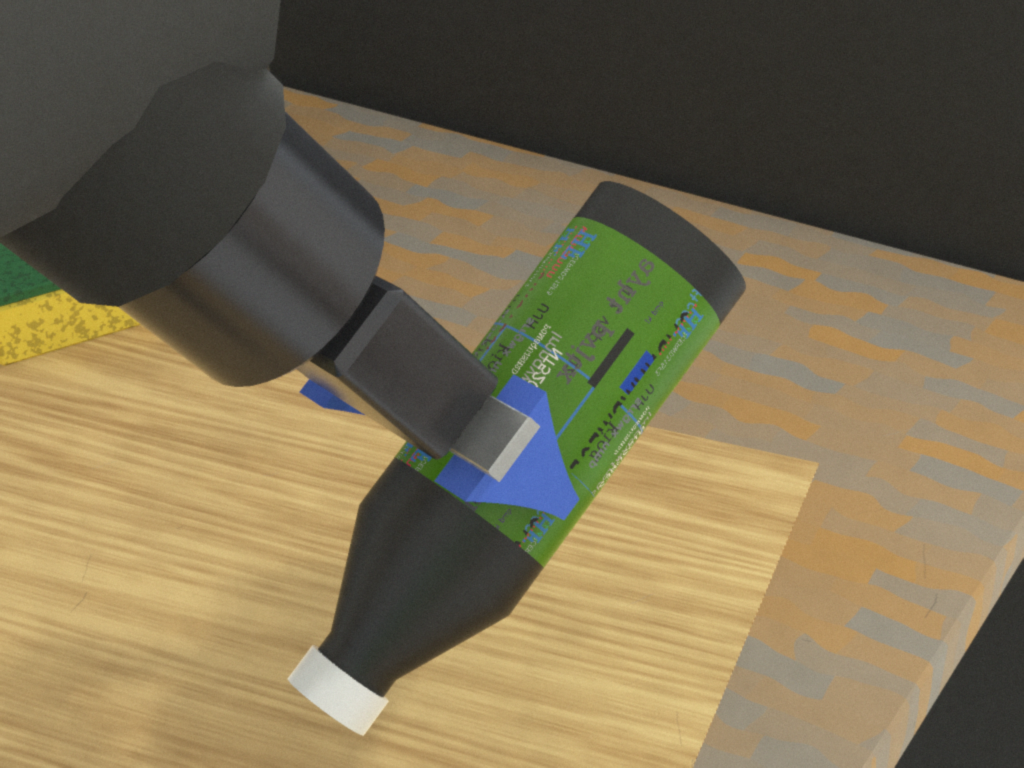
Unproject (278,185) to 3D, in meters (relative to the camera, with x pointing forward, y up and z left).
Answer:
(0.419, 0.050, 0.059)

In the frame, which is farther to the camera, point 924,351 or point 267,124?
point 924,351

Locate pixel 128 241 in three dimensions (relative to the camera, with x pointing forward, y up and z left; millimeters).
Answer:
(398, 34, 92)

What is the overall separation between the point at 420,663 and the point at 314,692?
0.113 feet

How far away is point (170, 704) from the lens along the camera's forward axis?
0.60m

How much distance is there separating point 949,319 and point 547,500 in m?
0.41

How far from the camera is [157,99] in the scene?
38.5cm

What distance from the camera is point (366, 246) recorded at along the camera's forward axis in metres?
0.44

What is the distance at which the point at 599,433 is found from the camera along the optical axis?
1.696 ft

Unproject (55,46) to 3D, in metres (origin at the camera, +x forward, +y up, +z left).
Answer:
(0.350, 0.071, 0.096)

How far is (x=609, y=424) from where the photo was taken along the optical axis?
518 mm

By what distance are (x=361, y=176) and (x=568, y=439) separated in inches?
19.96

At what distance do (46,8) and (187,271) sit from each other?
0.280 feet

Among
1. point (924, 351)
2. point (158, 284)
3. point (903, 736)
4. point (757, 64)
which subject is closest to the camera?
point (158, 284)

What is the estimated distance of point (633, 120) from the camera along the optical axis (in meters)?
0.98

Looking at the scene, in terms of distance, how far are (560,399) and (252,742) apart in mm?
176

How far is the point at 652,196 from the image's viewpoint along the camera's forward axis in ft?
3.17

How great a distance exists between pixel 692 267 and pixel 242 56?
171 mm

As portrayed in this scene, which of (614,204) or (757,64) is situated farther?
(757,64)

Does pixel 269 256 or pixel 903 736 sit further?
pixel 903 736

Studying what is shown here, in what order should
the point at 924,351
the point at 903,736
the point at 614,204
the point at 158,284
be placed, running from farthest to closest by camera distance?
the point at 924,351 > the point at 903,736 > the point at 614,204 > the point at 158,284

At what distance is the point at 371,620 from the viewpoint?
1.683ft

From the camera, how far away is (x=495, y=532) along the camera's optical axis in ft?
1.67
